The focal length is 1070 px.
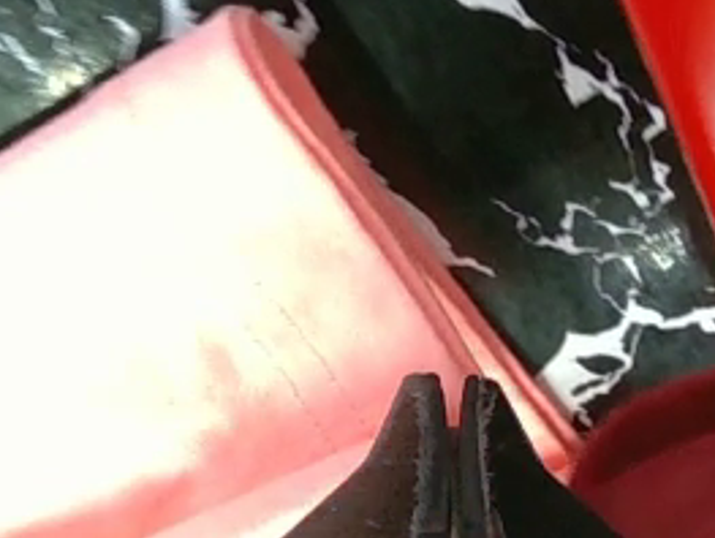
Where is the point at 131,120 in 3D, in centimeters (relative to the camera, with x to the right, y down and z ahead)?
(-3.2, -2.1, 15.6)

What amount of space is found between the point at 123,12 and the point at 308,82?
29 millimetres

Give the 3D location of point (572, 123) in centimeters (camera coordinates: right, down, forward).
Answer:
(3.4, -2.3, 16.6)

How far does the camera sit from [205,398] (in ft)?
0.587

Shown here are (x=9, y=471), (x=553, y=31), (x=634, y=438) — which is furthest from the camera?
(x=9, y=471)

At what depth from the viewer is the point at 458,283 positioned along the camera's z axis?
18.0 cm

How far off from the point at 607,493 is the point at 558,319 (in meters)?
0.090

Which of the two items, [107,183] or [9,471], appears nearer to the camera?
[107,183]

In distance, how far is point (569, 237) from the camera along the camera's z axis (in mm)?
176

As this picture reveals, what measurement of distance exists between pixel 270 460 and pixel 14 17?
81 millimetres

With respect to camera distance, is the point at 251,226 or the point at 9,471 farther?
the point at 9,471

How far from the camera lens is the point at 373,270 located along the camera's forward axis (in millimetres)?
163

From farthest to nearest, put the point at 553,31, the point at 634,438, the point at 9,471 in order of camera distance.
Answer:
the point at 9,471 → the point at 553,31 → the point at 634,438

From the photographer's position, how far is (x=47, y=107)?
6.70 inches

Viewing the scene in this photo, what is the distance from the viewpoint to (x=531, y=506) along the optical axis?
0.095m

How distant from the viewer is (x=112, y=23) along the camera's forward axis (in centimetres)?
16.3

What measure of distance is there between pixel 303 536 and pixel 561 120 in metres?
0.095

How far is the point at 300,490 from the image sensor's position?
0.185 metres

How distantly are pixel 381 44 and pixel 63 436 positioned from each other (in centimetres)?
8.6

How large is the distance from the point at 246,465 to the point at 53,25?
0.078 m

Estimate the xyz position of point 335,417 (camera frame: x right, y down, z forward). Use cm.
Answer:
(-0.3, 2.4, 17.7)

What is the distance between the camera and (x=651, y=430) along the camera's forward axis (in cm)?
9.5
